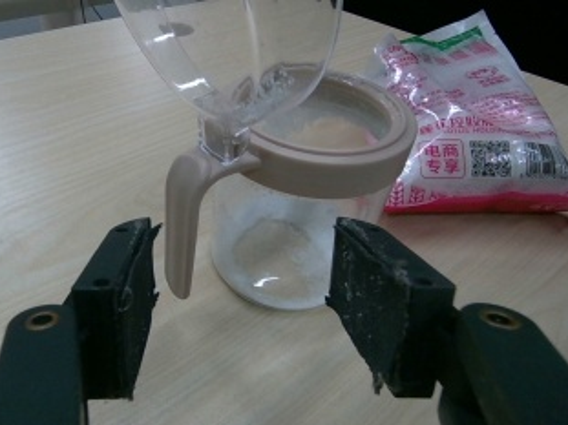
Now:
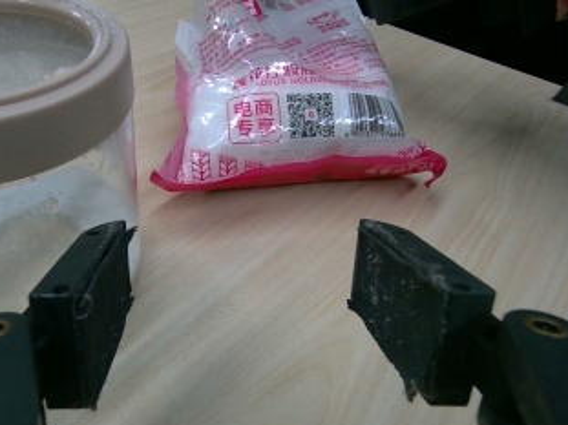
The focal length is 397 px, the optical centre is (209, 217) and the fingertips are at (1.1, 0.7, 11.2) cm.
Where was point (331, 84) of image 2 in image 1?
[507, 134]
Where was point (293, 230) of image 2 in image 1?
[468, 250]
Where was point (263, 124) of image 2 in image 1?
[450, 164]
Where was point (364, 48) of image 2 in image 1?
[527, 102]
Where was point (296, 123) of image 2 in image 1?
[478, 164]
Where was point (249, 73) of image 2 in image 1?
[434, 122]
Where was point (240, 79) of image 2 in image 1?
[425, 126]
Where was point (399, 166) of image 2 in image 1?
[563, 204]
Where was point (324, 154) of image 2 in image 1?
[498, 190]
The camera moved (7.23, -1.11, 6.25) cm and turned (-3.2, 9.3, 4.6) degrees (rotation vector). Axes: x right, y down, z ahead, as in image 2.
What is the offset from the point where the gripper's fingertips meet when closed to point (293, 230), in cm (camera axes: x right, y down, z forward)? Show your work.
Match in image 1: (468, 250)
Lens distortion: small
Corrected for the turn = (468, 250) rotated by (3.2, -9.3, -4.6) degrees = (385, 209)
Parallax in x = 385 - 293 = 92 px
Pixels from centre = 385 - 209 = 176 px
Depth = (focal length × move right - pixels from centre × move ahead) / parallax = (397 × 7.23 - 176 × 6.25) / 92 = (2870.31 - 1100) / 92 = 1770.31 / 92 = 19.2 cm
Right of the camera = (x - centre x) × depth / focal length = (293 - 209) × 19.2 / 397 = 4.1 cm
Down from the camera = (y - centre y) × depth / focal length = (230 - 217) × 19.2 / 397 = 0.6 cm
From the fingertips = (right, down, depth) - fingertips = (4.1, 0.6, 19.2) - (1.1, 0.7, 11.2) = (3.0, -0.1, 8.0) cm
Between the fingers? no
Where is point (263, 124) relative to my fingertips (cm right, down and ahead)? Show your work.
Match in image 1: (450, 164)
Lens distortion: small
Corrected for the turn = (450, 164) rotated by (3.2, -9.3, -4.6) degrees = (366, 131)
Parallax in x = 366 - 263 = 103 px
Pixels from centre = 366 - 209 = 157 px
Depth = (focal length × move right - pixels from centre × move ahead) / parallax = (397 × 7.23 - 157 × 6.25) / 103 = (2870.31 - 981.25) / 103 = 1889.06 / 103 = 18.3 cm
Right of the camera = (x - centre x) × depth / focal length = (263 - 209) × 18.3 / 397 = 2.5 cm
Down from the camera = (y - centre y) × depth / focal length = (124 - 217) × 18.3 / 397 = -4.3 cm
From the fingertips = (right, down, depth) - fingertips = (2.5, -4.3, 18.3) - (1.1, 0.7, 11.2) = (1.4, -5.0, 7.1) cm
Between the fingers? no
